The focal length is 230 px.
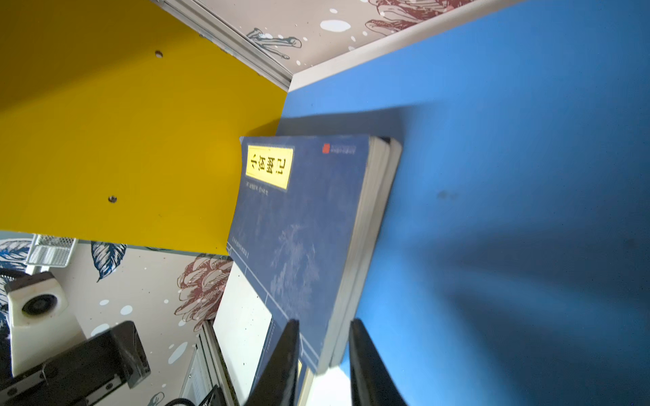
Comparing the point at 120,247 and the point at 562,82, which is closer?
the point at 562,82

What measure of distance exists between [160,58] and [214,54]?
4.8 centimetres

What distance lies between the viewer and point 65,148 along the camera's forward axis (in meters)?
0.180

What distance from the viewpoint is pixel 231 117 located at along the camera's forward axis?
250 mm

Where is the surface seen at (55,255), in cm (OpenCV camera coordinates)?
(-51.6, 10.0, 43.9)

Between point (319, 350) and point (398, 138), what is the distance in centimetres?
12.5

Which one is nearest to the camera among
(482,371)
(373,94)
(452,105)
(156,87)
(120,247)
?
(482,371)

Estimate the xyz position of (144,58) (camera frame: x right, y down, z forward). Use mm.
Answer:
(-157, -116, 200)

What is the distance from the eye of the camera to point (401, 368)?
112mm

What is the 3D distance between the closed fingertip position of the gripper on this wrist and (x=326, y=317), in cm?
3.4

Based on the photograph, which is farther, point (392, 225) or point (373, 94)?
point (373, 94)

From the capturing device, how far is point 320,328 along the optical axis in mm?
129

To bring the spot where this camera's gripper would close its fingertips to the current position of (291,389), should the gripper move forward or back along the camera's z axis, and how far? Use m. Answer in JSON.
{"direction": "back", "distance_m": 0.019}

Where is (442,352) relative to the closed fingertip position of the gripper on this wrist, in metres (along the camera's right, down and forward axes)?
(0.054, 0.013, 0.007)

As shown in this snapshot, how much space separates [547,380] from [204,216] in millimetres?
270

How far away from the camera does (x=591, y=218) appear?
0.077 m

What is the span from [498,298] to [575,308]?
2.1 centimetres

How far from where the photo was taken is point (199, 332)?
695 mm

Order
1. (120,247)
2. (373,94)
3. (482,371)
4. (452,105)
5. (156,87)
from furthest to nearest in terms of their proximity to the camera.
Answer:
(120,247), (156,87), (373,94), (452,105), (482,371)

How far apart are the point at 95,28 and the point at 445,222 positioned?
0.285 metres

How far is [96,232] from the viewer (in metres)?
0.198

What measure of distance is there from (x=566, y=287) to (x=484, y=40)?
11.2 cm

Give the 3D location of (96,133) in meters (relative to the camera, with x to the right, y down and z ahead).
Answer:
(-0.188, -0.051, 0.189)

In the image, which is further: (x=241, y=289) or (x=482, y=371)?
(x=241, y=289)

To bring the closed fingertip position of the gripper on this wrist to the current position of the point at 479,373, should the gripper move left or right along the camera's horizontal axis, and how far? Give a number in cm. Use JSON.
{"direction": "right", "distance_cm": 6.3}

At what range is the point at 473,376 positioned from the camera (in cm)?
9.1

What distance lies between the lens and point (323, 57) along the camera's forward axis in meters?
0.537
